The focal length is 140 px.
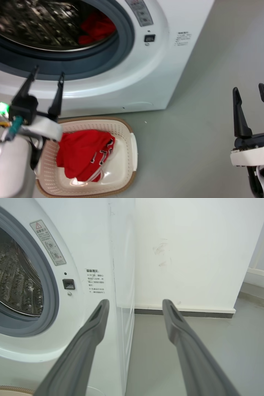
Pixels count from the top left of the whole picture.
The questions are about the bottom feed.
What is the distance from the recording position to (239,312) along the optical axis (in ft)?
3.303

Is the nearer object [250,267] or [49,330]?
[49,330]

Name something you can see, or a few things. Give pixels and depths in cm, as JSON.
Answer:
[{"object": "white wall", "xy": [192, 253], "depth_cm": 78.7}]

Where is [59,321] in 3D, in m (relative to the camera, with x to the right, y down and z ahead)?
(-0.181, 0.060, 0.338)

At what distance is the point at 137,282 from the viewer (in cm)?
91.2

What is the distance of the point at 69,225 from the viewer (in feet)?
0.689

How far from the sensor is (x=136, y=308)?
100.4 centimetres

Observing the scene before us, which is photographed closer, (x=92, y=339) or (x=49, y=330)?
(x=92, y=339)

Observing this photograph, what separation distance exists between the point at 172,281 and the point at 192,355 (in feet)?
2.800

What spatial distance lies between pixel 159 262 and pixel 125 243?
51.6 centimetres

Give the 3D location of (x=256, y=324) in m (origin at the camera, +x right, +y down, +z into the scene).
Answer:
(0.842, 0.191, 0.876)

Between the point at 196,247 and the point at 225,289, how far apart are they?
345 mm

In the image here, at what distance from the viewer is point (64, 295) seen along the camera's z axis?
0.299 m

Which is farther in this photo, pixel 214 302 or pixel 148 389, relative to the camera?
pixel 214 302

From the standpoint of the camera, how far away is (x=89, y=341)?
0.077m

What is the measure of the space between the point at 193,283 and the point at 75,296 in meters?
0.779

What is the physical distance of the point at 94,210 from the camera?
196 mm

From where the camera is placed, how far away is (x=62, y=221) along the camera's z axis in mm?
208
